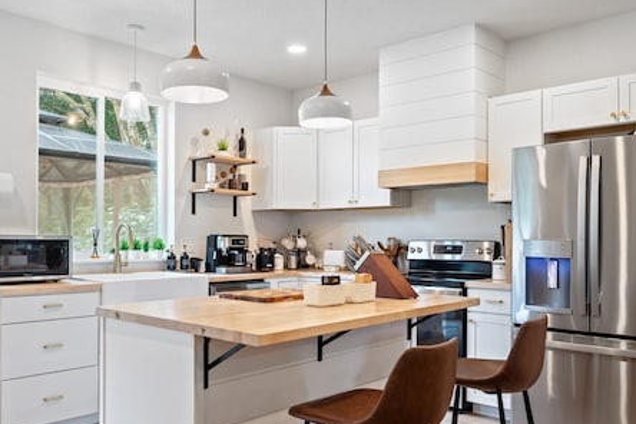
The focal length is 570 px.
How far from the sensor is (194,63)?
242 centimetres

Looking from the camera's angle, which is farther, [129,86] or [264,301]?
[129,86]

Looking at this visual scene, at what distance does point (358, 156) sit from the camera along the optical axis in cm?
507

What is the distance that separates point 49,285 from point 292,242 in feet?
9.07

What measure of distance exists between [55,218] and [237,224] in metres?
1.75

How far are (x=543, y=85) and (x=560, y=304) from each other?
5.80ft

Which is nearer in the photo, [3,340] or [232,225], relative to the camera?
[3,340]

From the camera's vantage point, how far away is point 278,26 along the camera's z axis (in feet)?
13.6

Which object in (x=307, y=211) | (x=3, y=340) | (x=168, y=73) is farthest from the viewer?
(x=307, y=211)

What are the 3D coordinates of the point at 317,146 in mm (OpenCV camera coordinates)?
(-16, -604, 5360)

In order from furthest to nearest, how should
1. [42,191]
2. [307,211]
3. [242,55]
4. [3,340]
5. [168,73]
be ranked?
[307,211] > [242,55] > [42,191] > [3,340] > [168,73]

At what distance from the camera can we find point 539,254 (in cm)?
350

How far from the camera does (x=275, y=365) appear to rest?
225 cm

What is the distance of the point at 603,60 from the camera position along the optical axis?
4.19m

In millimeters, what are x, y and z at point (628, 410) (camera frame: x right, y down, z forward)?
(1672, 1080, 3199)

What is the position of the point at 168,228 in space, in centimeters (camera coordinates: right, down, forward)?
(-129, 14, 478)

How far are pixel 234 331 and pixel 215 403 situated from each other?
0.45 metres

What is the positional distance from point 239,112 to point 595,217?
3.23m

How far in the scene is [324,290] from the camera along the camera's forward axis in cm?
231

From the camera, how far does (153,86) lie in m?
4.64

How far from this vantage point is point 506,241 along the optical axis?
4331 mm

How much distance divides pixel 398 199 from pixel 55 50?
9.60 feet

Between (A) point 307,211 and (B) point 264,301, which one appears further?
(A) point 307,211
